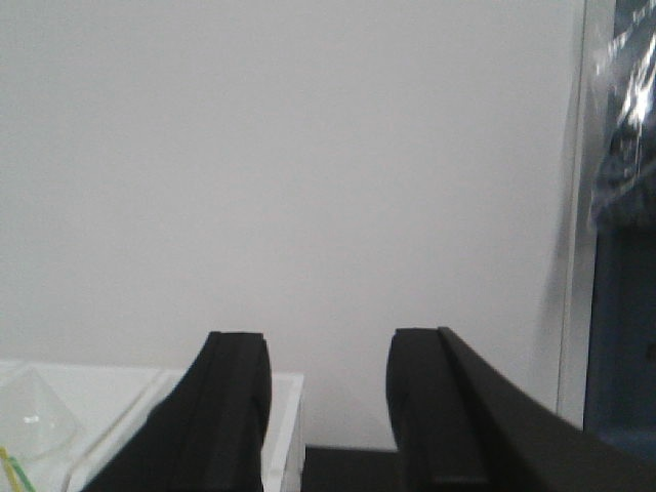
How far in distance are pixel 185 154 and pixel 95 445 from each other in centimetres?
31.7

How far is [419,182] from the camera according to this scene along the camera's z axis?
576mm

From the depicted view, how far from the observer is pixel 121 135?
592 millimetres

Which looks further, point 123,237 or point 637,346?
point 123,237

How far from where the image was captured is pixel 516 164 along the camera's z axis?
56.5 centimetres

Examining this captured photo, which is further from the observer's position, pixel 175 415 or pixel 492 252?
pixel 492 252

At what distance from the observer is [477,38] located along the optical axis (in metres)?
0.550

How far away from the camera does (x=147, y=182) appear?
1.961 feet

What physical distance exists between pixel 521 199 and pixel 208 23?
0.400 metres

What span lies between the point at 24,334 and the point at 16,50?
340 millimetres

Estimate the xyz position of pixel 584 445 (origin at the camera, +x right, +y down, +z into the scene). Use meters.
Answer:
(0.034, 0.029, 0.069)

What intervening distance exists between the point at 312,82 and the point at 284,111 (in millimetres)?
44

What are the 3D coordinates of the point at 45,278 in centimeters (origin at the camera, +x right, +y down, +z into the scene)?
(-34.3, 5.6, 62.2)

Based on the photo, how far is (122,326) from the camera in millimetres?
623

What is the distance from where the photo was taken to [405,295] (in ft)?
1.948

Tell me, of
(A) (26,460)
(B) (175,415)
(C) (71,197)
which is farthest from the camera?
(C) (71,197)

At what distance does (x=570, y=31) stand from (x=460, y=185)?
195 millimetres

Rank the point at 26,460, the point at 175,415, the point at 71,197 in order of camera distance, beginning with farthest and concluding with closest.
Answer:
1. the point at 71,197
2. the point at 26,460
3. the point at 175,415

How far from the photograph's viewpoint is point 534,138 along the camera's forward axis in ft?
1.839

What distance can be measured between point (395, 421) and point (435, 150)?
0.498 metres

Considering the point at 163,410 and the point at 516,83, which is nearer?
the point at 163,410

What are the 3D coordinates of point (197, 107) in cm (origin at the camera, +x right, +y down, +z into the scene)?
(-14.9, -14.3, 58.1)

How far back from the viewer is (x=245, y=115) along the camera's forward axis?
0.579 m
